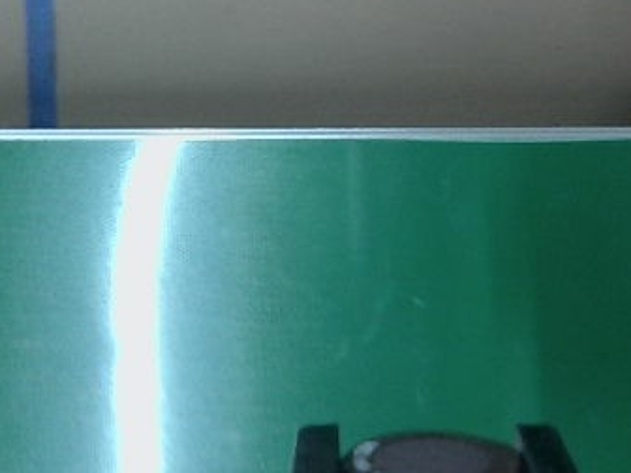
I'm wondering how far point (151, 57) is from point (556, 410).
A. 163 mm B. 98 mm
A. 163 mm

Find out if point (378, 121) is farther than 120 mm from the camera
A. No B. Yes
B. Yes

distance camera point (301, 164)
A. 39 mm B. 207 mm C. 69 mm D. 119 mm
B. 207 mm

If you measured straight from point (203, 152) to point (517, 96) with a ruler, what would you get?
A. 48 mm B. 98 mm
B. 98 mm

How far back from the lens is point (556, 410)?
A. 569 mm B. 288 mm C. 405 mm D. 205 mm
D. 205 mm

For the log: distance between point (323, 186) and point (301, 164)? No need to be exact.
8 mm

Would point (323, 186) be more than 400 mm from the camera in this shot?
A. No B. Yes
A. No

